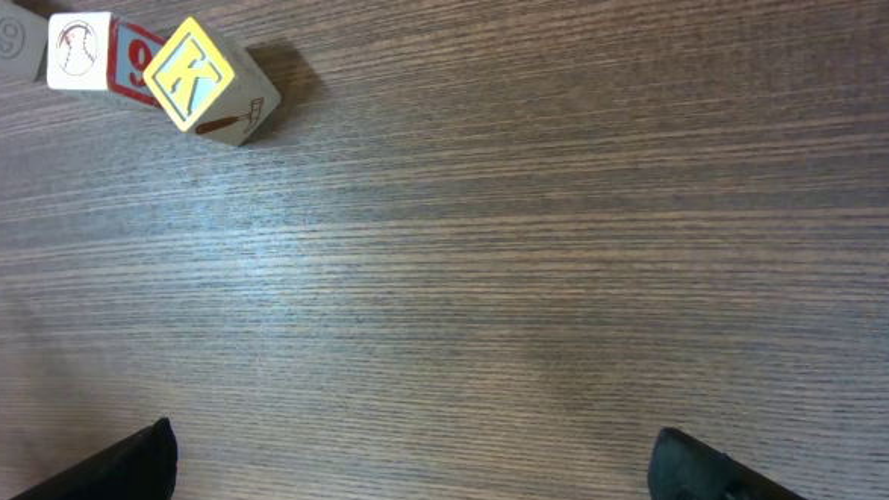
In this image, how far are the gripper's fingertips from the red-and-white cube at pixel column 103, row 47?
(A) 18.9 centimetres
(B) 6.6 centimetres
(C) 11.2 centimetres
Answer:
(A)
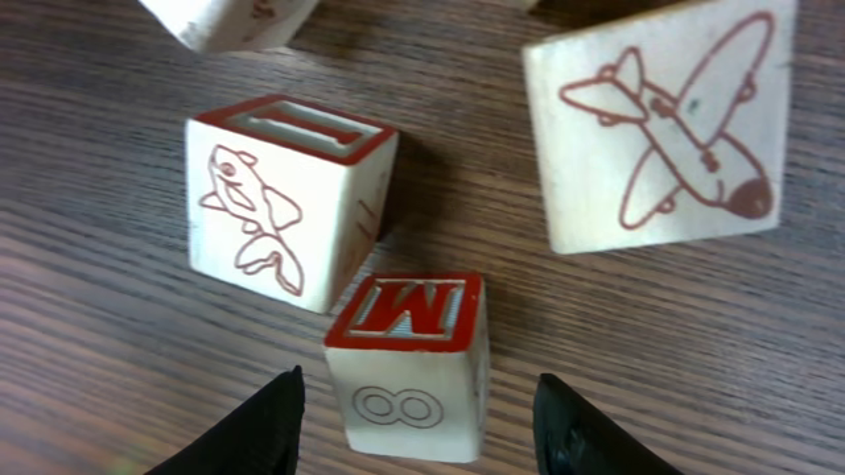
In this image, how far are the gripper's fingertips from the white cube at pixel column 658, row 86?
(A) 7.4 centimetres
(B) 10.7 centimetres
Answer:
(A)
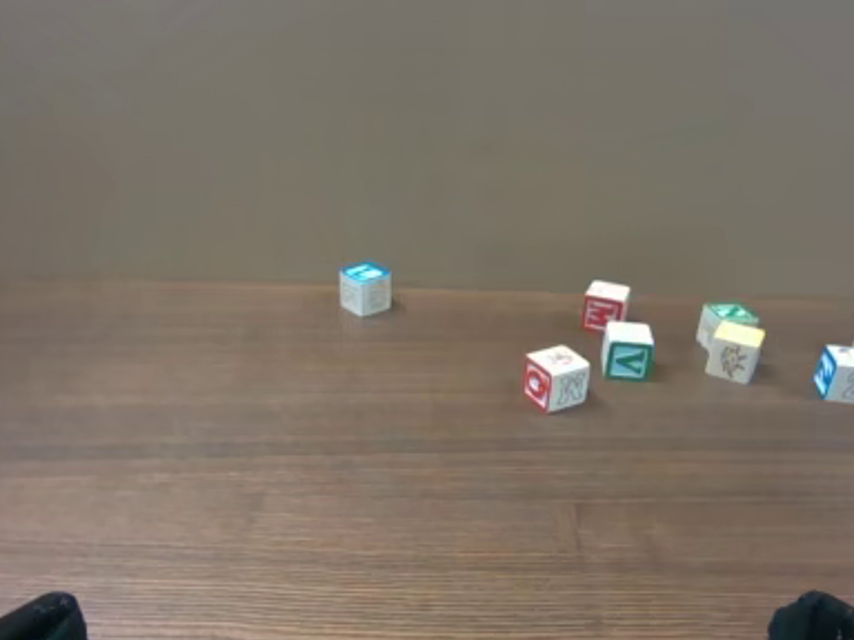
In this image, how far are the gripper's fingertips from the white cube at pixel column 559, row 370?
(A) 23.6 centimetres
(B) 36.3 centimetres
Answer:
(B)
